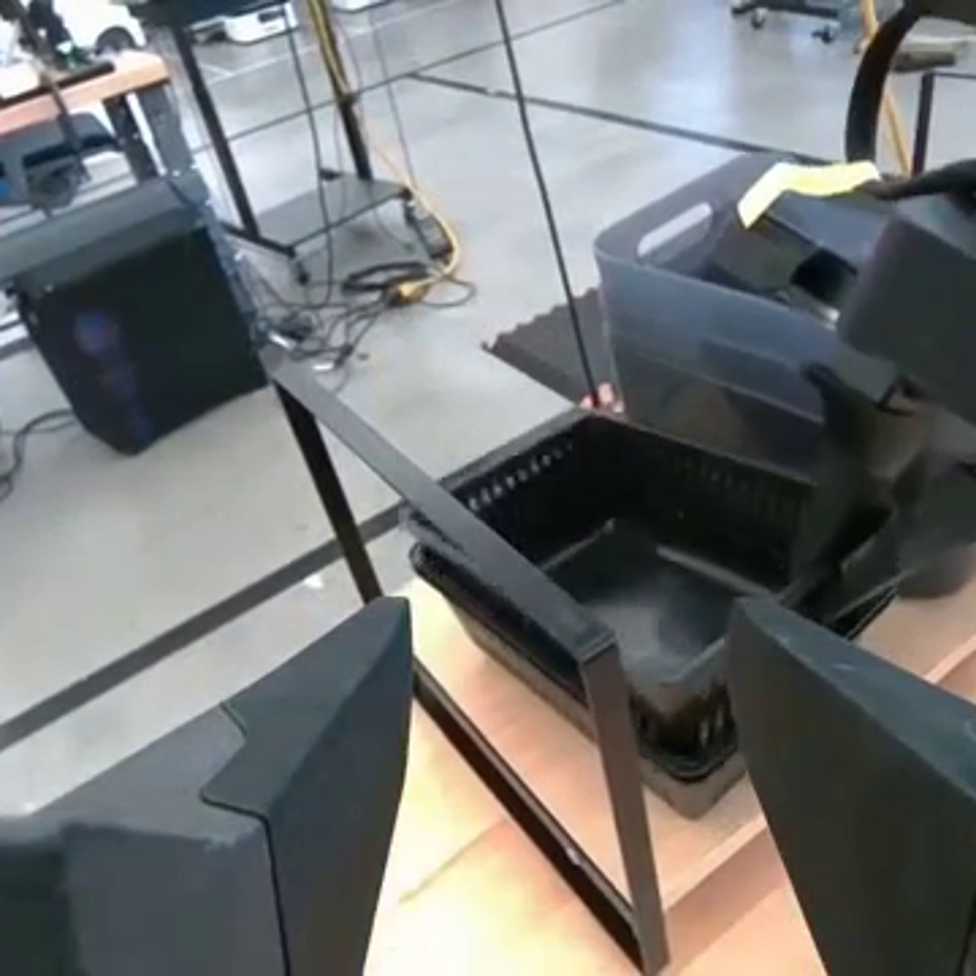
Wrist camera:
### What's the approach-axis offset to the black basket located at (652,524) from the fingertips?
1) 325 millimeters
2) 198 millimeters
1)

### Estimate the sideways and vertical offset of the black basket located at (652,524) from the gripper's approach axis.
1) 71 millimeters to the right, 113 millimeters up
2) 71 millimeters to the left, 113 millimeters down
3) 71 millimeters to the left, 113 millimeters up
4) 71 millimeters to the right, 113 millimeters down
4)

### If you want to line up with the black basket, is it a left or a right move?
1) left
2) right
2)

